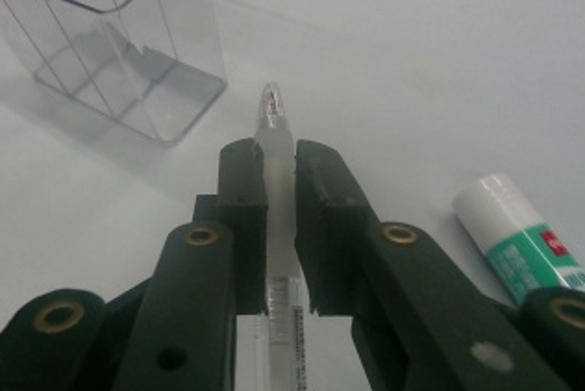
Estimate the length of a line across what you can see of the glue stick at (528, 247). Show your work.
Physical span: about 2.6 cm
Edge pixels: (496, 273), (551, 230)
Span in the image = sqrt((551 - 496)^2 + (273 - 230)^2) = 70 px
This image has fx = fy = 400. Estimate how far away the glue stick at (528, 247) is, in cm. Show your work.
Depth = focal length * physical span / span in the image = 400 * 2.6 / 70 = 14.9 cm
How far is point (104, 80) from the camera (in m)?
0.20
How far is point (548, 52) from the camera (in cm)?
23.5
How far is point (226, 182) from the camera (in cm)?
8.7
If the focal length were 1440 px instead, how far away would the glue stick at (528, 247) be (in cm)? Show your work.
Depth = focal length * physical span / span in the image = 1440 * 2.6 / 70 = 53.5 cm
